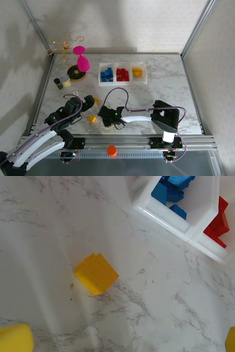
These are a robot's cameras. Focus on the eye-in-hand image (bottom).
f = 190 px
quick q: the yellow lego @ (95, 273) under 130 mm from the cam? Nope
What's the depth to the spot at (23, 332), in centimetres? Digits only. 8.7
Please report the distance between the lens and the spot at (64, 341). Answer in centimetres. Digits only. 22.1
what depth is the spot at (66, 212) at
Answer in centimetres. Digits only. 26.1
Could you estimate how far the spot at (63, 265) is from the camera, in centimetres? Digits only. 24.2
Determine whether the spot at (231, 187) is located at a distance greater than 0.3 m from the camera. Yep
